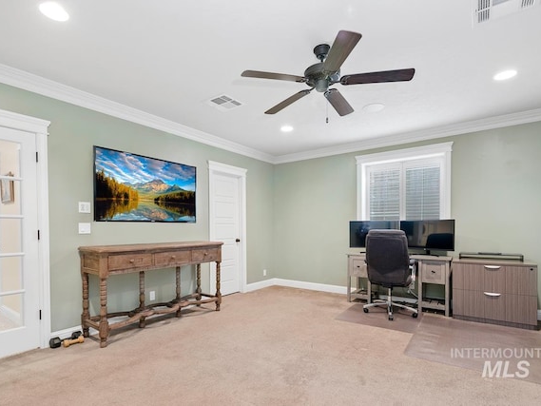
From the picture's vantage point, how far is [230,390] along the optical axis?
216cm

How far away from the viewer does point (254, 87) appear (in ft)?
9.97

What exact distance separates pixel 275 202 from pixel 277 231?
0.60 metres

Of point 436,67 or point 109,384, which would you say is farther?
point 436,67

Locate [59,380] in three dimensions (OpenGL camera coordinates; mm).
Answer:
(-1602, -1349, -2237)

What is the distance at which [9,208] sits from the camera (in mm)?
2699

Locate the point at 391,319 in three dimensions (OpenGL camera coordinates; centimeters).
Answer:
(149, -145, -376)

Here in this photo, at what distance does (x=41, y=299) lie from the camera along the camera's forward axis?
2.82 meters

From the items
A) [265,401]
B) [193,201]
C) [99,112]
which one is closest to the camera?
[265,401]

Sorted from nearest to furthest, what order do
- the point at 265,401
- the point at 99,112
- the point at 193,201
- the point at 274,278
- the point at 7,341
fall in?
the point at 265,401
the point at 7,341
the point at 99,112
the point at 193,201
the point at 274,278

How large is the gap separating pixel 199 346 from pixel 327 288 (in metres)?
2.99

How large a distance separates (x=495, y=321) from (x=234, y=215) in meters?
3.87

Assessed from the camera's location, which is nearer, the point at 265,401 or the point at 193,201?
the point at 265,401

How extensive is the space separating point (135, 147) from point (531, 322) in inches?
197

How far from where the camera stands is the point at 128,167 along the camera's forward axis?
3587mm

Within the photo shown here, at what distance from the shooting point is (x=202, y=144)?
15.1ft

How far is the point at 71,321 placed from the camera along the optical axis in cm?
302

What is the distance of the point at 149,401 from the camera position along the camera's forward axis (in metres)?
1.99

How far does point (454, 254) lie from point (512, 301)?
917mm

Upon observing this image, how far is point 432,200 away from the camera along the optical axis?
456 cm

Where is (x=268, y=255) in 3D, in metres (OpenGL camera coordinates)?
(-0.04, -1.03, -5.93)

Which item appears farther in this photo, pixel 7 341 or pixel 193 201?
pixel 193 201

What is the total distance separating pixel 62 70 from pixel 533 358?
4.94 metres
